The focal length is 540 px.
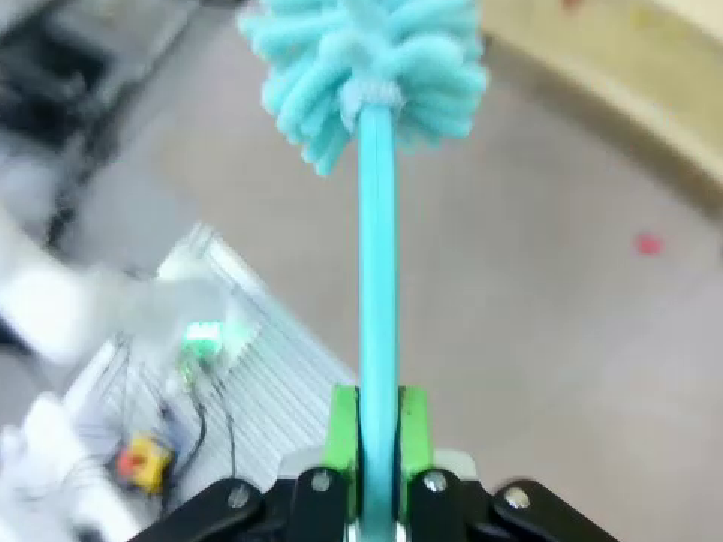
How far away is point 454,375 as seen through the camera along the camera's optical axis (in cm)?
61.8

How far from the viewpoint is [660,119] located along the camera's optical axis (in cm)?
41.2

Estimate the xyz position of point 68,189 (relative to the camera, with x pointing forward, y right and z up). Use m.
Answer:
(2.187, -1.331, 0.367)

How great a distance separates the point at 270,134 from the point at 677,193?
55.3 cm

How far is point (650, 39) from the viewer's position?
0.422m

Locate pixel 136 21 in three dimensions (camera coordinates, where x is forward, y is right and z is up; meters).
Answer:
(2.097, -1.000, 1.116)

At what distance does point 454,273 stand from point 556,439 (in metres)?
0.228

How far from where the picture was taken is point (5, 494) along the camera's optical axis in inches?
30.27

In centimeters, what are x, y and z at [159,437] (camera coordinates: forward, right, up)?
(93.1, -37.6, -31.5)

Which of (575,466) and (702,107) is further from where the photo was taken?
(575,466)

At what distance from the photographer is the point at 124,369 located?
3.233ft

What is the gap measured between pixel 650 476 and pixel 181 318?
2.307 feet

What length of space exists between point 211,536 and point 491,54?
67.7 cm

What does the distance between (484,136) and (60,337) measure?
577 mm

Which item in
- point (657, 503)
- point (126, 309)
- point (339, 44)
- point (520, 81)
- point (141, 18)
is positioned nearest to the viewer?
point (339, 44)

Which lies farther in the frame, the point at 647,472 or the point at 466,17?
the point at 647,472

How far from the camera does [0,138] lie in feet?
5.860

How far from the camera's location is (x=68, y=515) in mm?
865

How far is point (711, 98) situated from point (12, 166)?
2374 mm

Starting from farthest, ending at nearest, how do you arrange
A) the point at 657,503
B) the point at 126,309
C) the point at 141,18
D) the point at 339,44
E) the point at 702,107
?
the point at 141,18 → the point at 126,309 → the point at 657,503 → the point at 702,107 → the point at 339,44

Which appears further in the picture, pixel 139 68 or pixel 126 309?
pixel 139 68

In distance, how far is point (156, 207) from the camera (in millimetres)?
2024

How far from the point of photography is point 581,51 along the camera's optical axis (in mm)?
446
